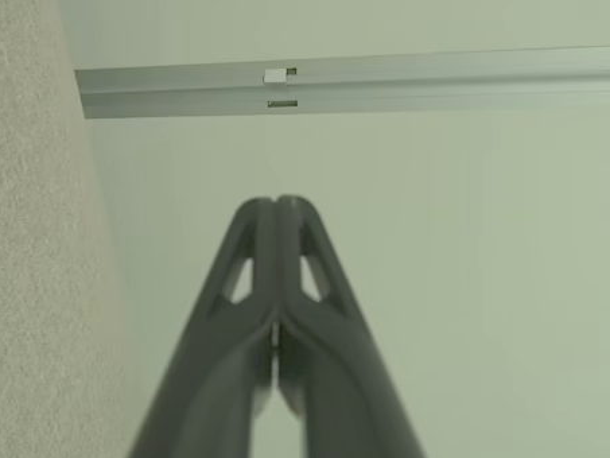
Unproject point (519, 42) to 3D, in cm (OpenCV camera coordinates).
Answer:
(22.8, -19.8, 70.7)

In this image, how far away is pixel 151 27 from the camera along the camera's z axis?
27.76 inches

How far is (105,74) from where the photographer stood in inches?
29.23

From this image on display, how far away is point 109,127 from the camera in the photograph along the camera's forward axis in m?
0.78

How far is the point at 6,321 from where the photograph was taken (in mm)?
289

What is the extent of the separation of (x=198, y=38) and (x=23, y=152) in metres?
0.44

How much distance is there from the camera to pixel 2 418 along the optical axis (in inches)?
11.13

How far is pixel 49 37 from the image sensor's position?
0.35 meters

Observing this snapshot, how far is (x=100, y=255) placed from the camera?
0.42 m

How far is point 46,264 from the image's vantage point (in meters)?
0.33

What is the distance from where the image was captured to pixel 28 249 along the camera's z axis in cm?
31.4

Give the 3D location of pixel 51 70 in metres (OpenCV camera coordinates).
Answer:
(-0.138, -0.086, 0.349)

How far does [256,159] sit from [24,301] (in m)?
0.50

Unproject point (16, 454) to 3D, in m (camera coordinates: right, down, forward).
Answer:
(-0.129, 0.102, 0.296)
